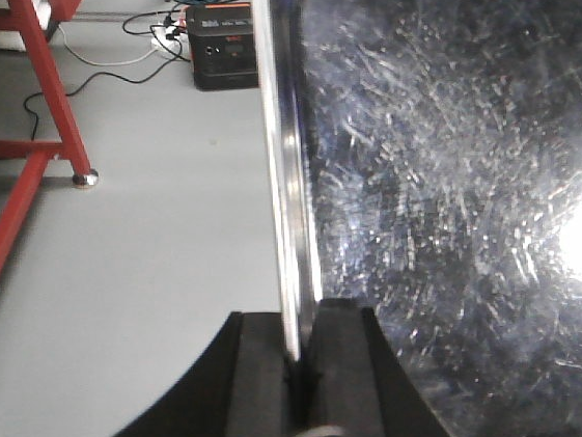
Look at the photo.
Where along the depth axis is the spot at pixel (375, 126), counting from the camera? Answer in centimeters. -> 16.9
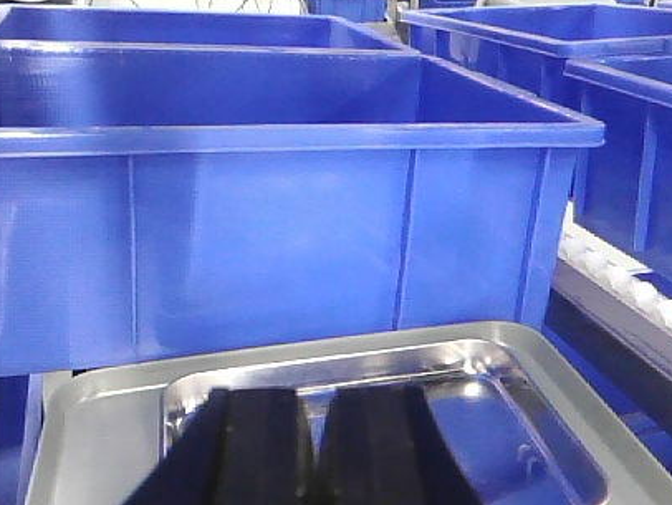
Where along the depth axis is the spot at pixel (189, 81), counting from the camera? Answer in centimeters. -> 81.3
